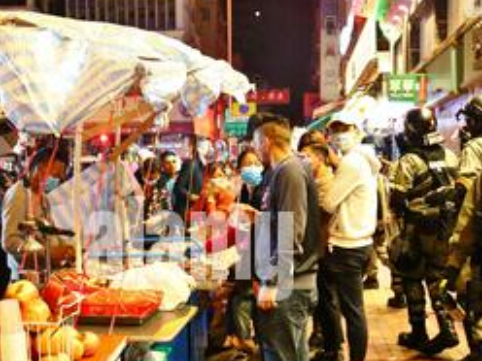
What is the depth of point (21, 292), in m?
5.094
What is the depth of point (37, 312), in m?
4.947
